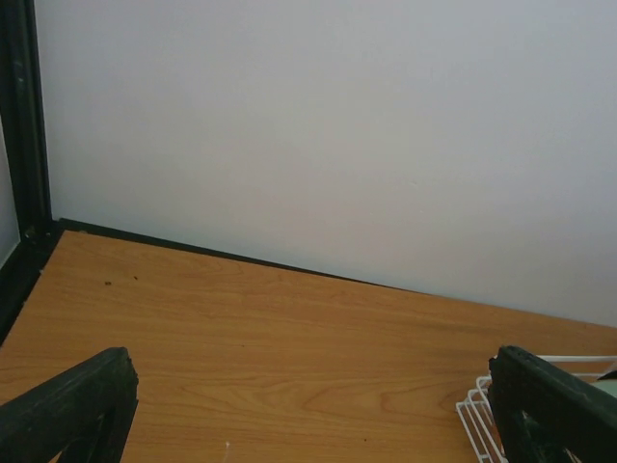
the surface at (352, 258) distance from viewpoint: 61.1 cm
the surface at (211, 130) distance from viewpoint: 44.7 cm
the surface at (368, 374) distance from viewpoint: 49.5 cm
